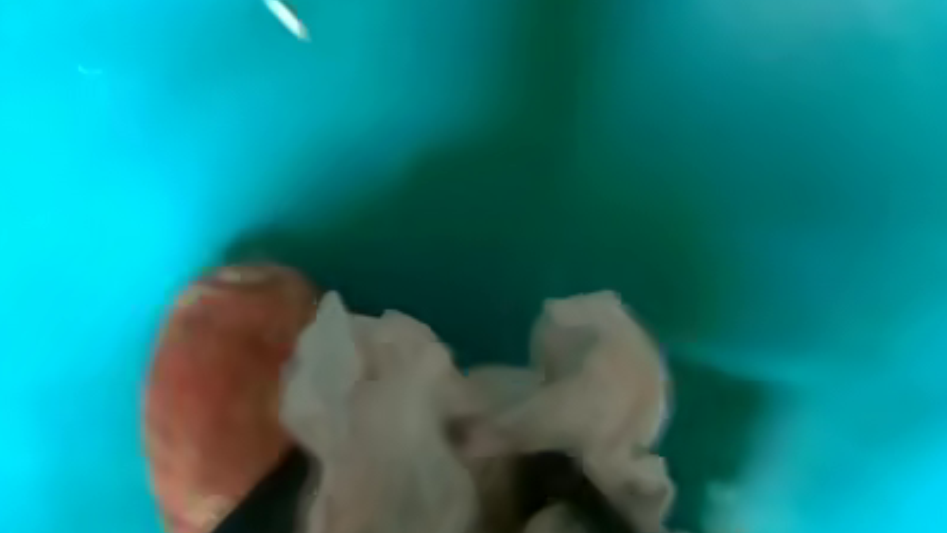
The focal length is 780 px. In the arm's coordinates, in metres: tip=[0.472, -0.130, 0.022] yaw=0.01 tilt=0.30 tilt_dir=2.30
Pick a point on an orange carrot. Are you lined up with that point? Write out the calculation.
Orange carrot: pixel (222, 396)
Spot straight below the gripper: (424, 475)
Offset right in the picture ≈ -0.027 m
Offset up in the picture ≈ 0.006 m
Picture right, in the arm's axes = (cos(yaw), sin(yaw)) = (cos(0.01), sin(0.01)) = (1.000, 0.010)
Picture up, in the arm's axes = (-sin(yaw), cos(yaw)) = (-0.010, 1.000)
Move = offset right × picture right + offset up × picture up = -0.027 × (1.000, 0.010) + 0.006 × (-0.010, 1.000) = (-0.027, 0.006) m
Target = tip + move = (0.472, -0.130) + (-0.027, 0.006) = (0.445, -0.124) m
Length of the move = √((-0.027)² + 0.006²) = 0.028 m
Lined up (within 0.02 m)? 0.028 ≥ 0.02, so no
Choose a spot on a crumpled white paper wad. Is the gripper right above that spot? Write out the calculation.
Crumpled white paper wad: pixel (479, 427)
Spot straight below the gripper: (424, 475)
Offset right in the picture ≈ 0.008 m
Offset up in the picture ≈ 0.010 m
Picture right, in the arm's axes = (cos(yaw), sin(yaw)) = (cos(0.01), sin(0.01)) = (1.000, 0.010)
Picture up, in the arm's axes = (-sin(yaw), cos(yaw)) = (-0.010, 1.000)
Move = offset right × picture right + offset up × picture up = 0.008 × (1.000, 0.010) + 0.010 × (-0.010, 1.000) = (0.008, 0.010) m
Target = tip + move = (0.472, -0.130) + (0.008, 0.010) = (0.480, -0.120) m
Length of the move = √(0.008² + 0.010²) = 0.013 m
Lined up (within 0.02 m)? 0.013 < 0.02, so yes
